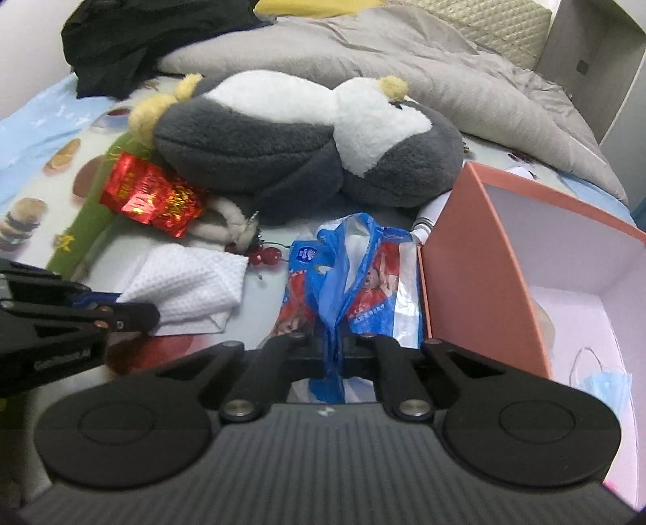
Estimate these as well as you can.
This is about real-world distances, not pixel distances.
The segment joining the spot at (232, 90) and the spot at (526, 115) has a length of 20.3 in.
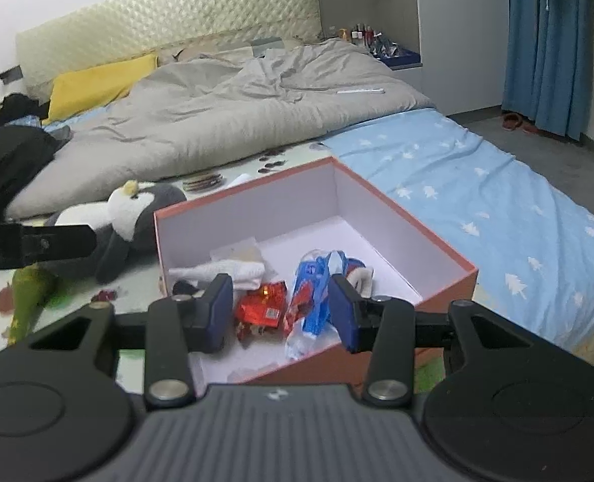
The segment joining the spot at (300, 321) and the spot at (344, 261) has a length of 3.6 in.
